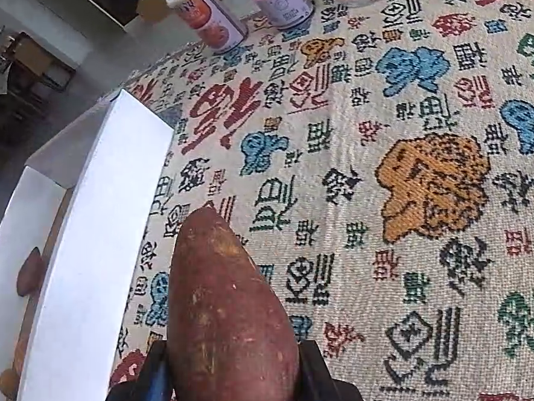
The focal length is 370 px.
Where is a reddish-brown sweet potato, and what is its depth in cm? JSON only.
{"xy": [231, 345], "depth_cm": 9.7}
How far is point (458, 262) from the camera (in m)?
0.206
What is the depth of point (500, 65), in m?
0.223
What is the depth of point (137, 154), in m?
0.430
